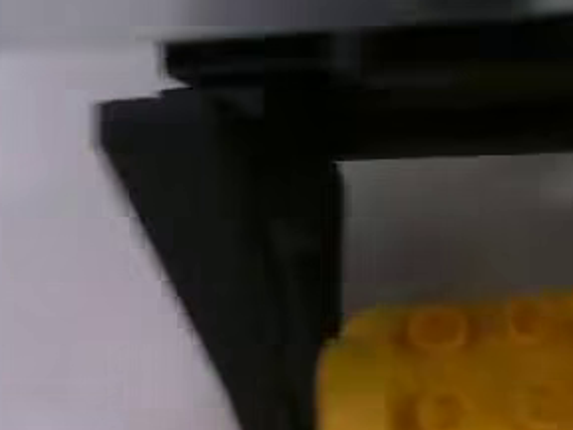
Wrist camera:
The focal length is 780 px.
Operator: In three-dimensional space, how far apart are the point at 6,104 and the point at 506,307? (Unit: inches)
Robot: 6.2in
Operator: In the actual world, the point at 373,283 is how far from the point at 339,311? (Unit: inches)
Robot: 0.9in
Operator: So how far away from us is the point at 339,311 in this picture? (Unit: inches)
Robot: 5.8in
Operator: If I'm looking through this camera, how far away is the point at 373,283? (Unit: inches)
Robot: 6.6in
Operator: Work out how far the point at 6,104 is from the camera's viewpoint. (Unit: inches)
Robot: 9.0in
